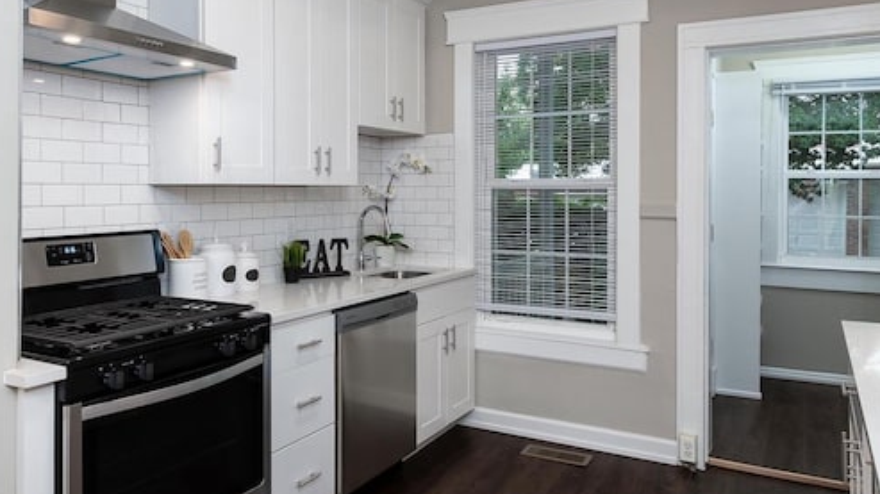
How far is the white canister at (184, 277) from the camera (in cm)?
275.6
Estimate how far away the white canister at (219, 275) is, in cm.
285.5
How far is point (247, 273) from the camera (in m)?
2.965
